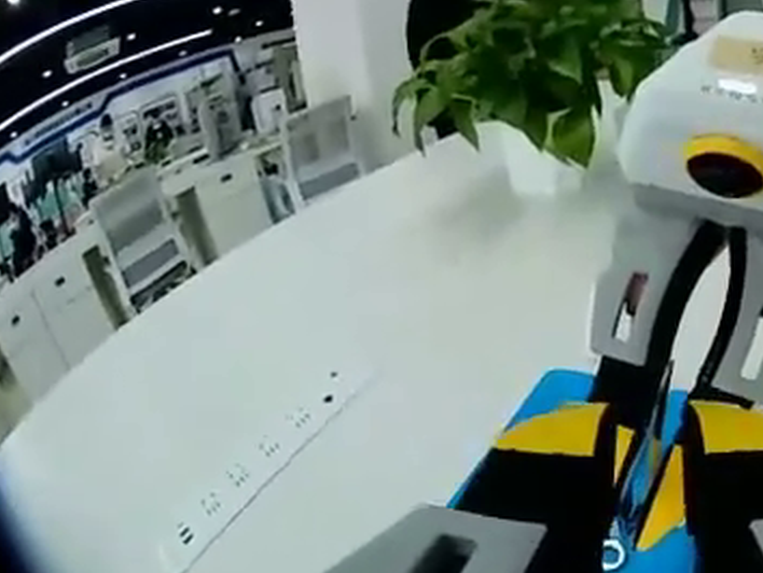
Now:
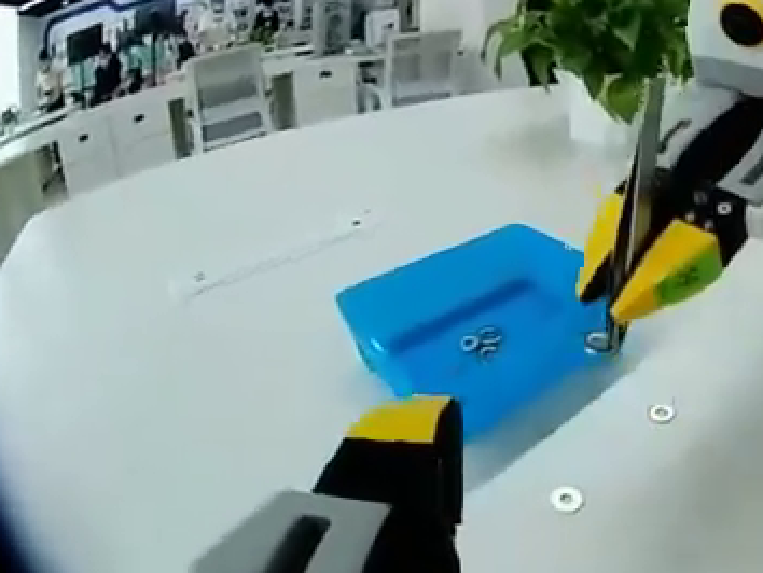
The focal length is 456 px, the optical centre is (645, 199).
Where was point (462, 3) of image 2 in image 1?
[344, 64]
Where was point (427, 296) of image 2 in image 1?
hidden
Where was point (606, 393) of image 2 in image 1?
hidden
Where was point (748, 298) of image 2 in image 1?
out of view
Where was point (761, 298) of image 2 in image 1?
out of view
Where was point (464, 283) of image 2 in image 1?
hidden
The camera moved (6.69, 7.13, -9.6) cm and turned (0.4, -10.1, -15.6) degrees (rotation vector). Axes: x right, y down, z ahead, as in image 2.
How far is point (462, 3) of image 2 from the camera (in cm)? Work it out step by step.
In image 1: (344, 64)
Lens distortion: too large to triangulate
Depth by eye ~ 300.5 cm
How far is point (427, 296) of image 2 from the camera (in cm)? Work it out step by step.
In image 1: hidden, so can't triangulate
Depth by eye ~ 29.7 cm
